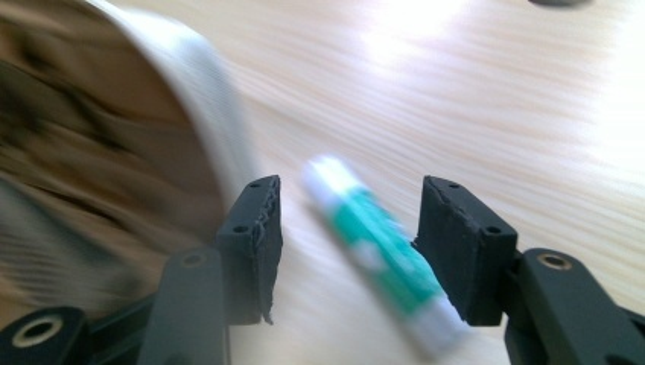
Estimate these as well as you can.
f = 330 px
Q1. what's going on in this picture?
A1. a gripper with two dark jaws is over a light wood-grain surface with a blurry green and white tube-shaped object on it, next to a brown-lined container with a pale rim.

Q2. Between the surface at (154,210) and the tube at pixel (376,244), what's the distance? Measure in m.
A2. Roughly 0.127 m

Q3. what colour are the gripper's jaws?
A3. black or dark grey

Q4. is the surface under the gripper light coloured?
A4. yes, it's light

